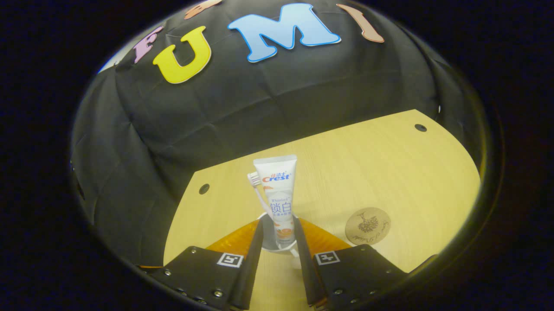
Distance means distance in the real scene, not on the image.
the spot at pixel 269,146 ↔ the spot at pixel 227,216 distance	36.7 centimetres
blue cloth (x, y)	blue cloth not visible
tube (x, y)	279,194
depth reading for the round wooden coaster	18.9 centimetres
